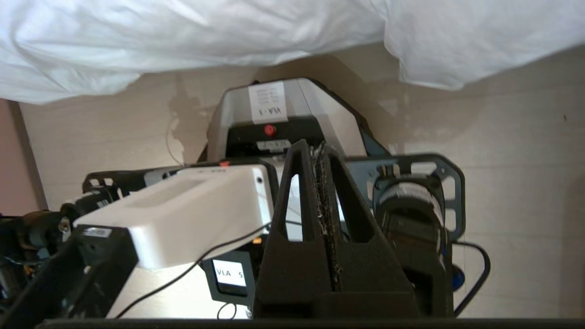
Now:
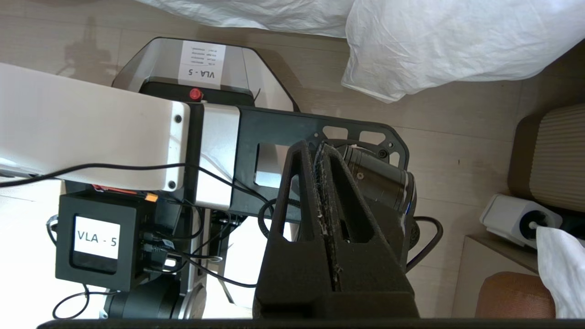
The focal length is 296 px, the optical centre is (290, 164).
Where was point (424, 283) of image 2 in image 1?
[542, 251]
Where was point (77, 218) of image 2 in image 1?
[214, 261]
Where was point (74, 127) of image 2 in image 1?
[197, 229]
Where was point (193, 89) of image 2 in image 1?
[266, 126]
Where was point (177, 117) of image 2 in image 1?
[258, 178]
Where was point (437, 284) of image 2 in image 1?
[559, 252]
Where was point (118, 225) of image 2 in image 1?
[240, 264]
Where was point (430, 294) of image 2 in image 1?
[552, 262]
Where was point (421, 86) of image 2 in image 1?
[478, 76]
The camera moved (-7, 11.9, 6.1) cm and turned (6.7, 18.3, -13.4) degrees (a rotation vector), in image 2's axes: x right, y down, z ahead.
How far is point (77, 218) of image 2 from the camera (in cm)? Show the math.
Match in image 1: (214, 261)
Lens distortion: small
With the camera's turn undone = (214, 261) rotated by (-6.7, -18.3, 13.4) degrees = (62, 284)
Disparity in y = 284 − 218 = 66 px
Pixels from centre = 284 − 164 = 120 px
Depth = (focal length × move down − pixels from centre × move ahead) / disparity = (296 × 11.9 − 120 × 6.1) / 66 = (3522.4 − 732) / 66 = 2790.4 / 66 = 42.3 cm
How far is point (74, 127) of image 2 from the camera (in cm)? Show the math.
Match in image 1: (197, 229)
Lens distortion: small
With the camera's turn undone = (197, 229) rotated by (-6.7, -18.3, 13.4) degrees = (51, 241)
Disparity in y = 241 − 127 = 114 px
Pixels from centre = 241 − 164 = 77 px
Depth = (focal length × move down − pixels from centre × move ahead) / disparity = (296 × 11.9 − 77 × 6.1) / 114 = (3522.4 − 469.7) / 114 = 3052.7 / 114 = 26.8 cm
